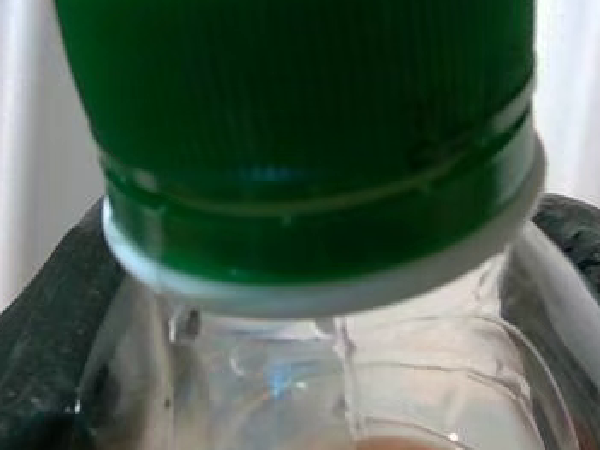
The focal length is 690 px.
Distance from point (380,206) to point (564,243)?
a. 32 mm
b. 60 mm
Answer:
a.
I need to know: is point (317,293) over 40 mm from the camera?
a. Yes
b. No
Answer:
a.
What's farther from the viewpoint: point (564,243) or point (380,206)?
a. point (564,243)
b. point (380,206)
Answer:
a.
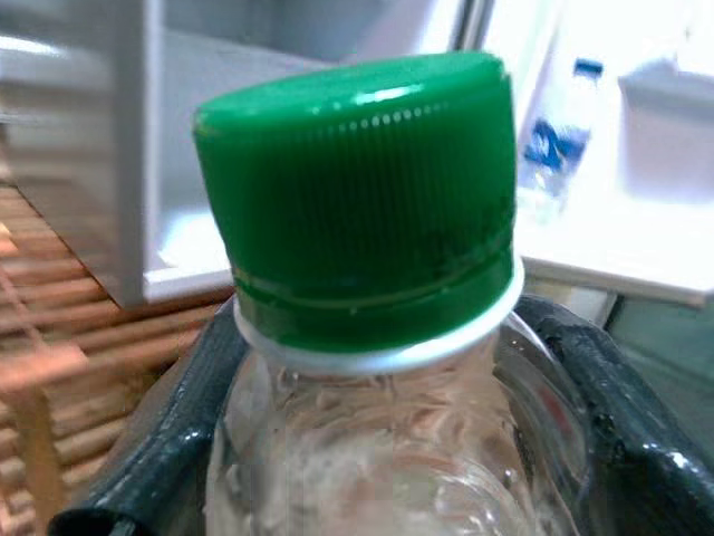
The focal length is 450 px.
Distance from point (626,429) to point (591,232)?
a. 303 mm
b. 153 mm
c. 599 mm
Answer:
c.
I need to know: is point (135,355) over 700 mm from the camera?
a. Yes
b. No
Answer:
b.
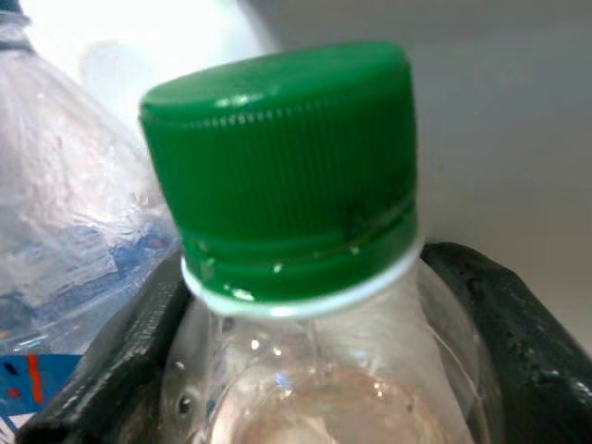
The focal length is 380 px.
Distance from point (472,251) to point (165,328)?
a. 62 mm
b. 107 mm
Answer:
a.
I need to know: is point (276,161) over 90 mm from the camera?
a. Yes
b. No
Answer:
b.
